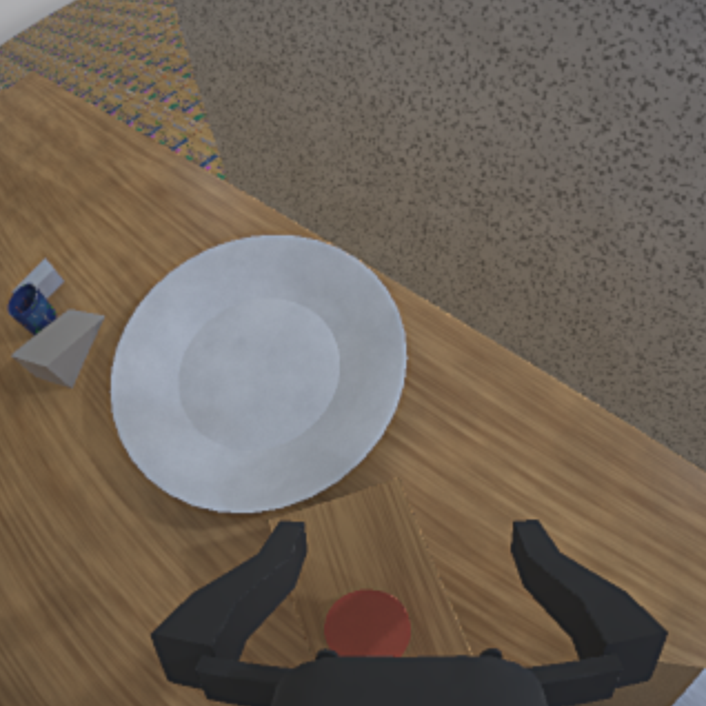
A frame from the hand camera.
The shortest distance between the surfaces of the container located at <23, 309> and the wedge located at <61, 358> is 0.7 cm.
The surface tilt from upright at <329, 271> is 60°.
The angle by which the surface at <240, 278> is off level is 27°.
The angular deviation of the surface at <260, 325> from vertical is 90°.
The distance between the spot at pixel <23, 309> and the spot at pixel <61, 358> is 8.6 cm.
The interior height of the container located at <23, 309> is 2.7 cm.
